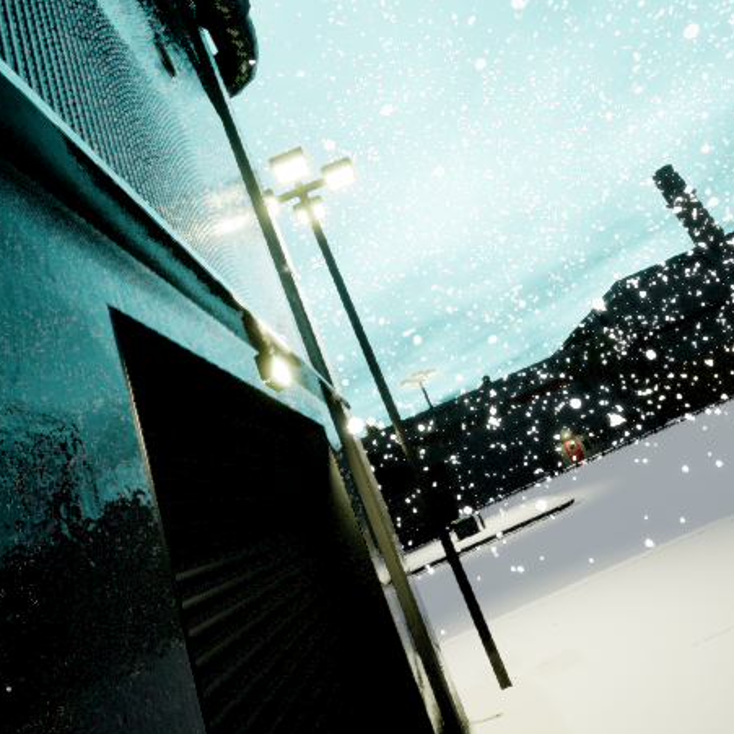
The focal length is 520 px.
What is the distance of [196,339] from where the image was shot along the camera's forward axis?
350 cm

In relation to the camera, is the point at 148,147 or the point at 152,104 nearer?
the point at 148,147

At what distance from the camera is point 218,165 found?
736cm

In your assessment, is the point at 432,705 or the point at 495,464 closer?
the point at 432,705

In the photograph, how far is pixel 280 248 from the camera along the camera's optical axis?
913 centimetres

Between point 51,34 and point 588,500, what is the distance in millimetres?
28390

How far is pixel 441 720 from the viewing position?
7.20 m

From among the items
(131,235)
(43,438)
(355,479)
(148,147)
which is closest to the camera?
(43,438)

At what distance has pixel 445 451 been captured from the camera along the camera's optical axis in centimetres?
5623

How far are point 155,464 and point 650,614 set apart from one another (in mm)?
8838

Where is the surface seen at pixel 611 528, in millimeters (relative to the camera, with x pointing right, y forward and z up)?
(8231, 18012, -5301)

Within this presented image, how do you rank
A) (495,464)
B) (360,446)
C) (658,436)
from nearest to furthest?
(360,446), (658,436), (495,464)

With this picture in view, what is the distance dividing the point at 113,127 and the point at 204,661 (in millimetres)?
3328

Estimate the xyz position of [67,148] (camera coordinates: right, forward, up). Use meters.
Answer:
(-1.25, 2.12, 0.92)

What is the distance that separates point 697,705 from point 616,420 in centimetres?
315

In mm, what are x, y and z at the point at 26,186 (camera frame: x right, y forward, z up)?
(-1421, 2143, 765)

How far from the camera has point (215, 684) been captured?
2.88 metres

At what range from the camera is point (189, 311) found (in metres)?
3.58

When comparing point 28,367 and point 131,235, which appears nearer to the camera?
point 28,367

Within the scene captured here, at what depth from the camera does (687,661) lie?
22.6 ft

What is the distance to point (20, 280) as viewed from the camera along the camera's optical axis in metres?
1.88

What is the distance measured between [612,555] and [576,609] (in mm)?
4615

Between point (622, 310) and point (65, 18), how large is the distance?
2610 inches
